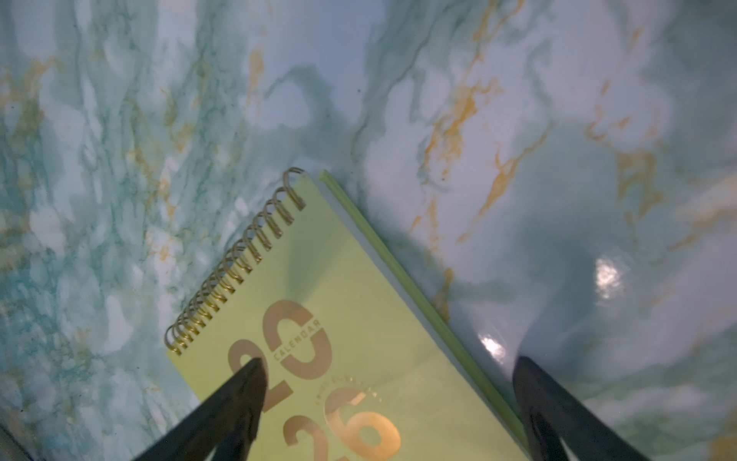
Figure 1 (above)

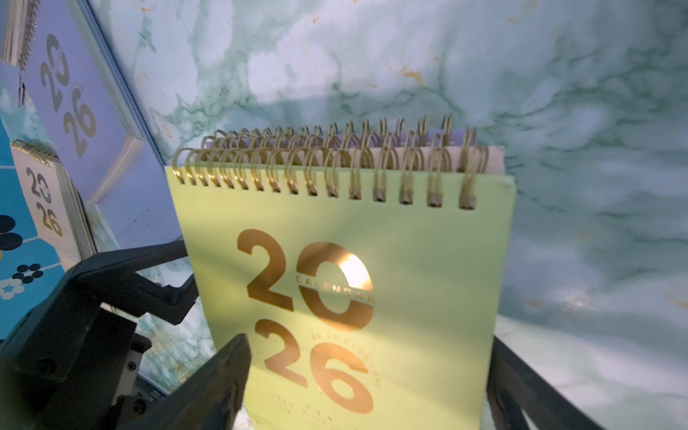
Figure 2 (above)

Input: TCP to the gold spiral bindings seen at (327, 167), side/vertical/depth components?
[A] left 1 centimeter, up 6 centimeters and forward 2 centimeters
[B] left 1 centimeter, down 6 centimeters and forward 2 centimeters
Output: [A] left 1 centimeter, up 6 centimeters and forward 2 centimeters
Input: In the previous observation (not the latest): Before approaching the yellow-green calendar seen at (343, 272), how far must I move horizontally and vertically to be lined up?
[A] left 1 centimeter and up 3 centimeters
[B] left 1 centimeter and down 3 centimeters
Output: [A] left 1 centimeter and up 3 centimeters
